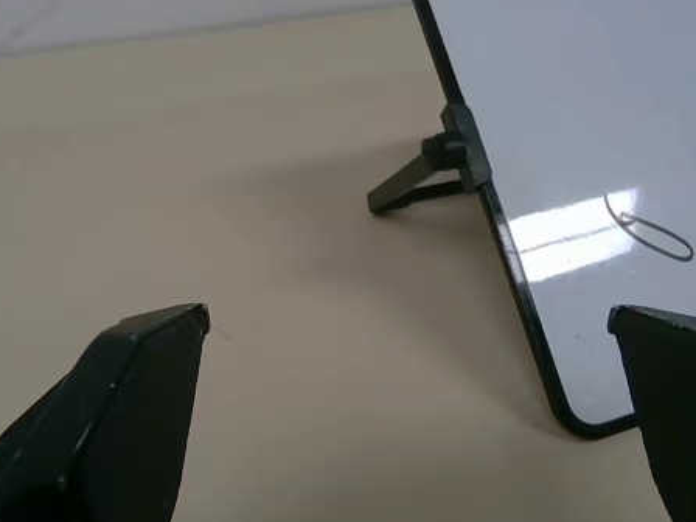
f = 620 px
Distance from camera: which is greater, point 542,440 or point 553,86?
[1] point 542,440
[2] point 553,86
2
Between point 665,190 and point 149,359, which is further from where the shot was taken?
[1] point 665,190
[2] point 149,359
1
I need to know which of point 157,289 and point 574,174 is farther from the camera.
[1] point 157,289
[2] point 574,174
1
Depth to point 690,3, please.
[1] 16.4 cm
[2] 25.4 cm
2
If you measured straight from point 690,3 to point 157,289 with a ruler, what would you get?
[1] 105.4 cm
[2] 41.6 cm
[3] 66.2 cm
[4] 26.2 cm
4
How far apart, point to point, are point 542,440 and point 574,174?
[1] 9.7 cm
[2] 2.6 cm
[3] 5.1 cm
[4] 1.4 cm
1
